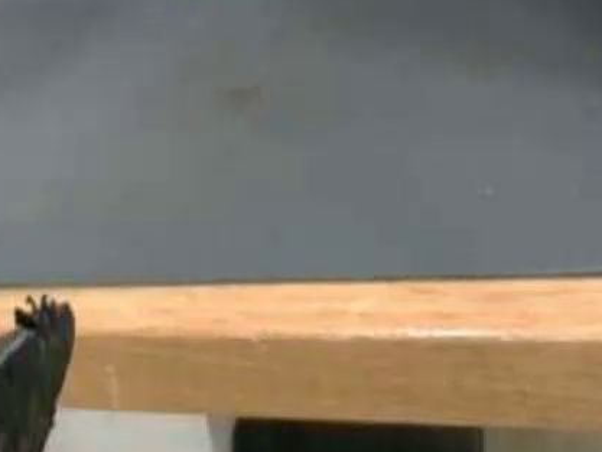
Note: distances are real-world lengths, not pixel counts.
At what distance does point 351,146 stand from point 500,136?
5.8cm

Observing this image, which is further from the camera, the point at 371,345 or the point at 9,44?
the point at 9,44

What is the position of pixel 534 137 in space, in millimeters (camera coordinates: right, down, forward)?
(88, -24, 269)

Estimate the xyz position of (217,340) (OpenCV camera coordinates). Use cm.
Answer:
(-2.6, 2.7, 21.9)

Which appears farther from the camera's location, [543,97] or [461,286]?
[543,97]

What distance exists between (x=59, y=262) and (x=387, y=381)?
129 mm

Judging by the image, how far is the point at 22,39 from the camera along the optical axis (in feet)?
1.596

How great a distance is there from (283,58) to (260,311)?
175mm

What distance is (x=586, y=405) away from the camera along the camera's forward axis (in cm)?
19.6

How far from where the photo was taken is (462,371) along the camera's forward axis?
7.94 inches

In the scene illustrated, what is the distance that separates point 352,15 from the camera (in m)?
0.408

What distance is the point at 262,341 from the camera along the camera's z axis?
0.215 meters

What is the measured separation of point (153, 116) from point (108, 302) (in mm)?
125

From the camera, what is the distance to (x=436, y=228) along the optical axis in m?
0.234

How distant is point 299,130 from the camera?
12.15 inches

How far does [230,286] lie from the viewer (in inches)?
9.17

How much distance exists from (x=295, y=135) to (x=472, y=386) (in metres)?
0.131

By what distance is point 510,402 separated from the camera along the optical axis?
202 mm

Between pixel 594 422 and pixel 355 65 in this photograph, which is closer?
pixel 594 422

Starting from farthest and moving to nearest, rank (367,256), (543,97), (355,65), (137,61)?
(137,61), (355,65), (543,97), (367,256)

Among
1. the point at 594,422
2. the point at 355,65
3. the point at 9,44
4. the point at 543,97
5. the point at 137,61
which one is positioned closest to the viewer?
the point at 594,422

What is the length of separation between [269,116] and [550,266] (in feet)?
0.500

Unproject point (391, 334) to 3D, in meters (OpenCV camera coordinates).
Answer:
(0.026, 0.024, 0.204)
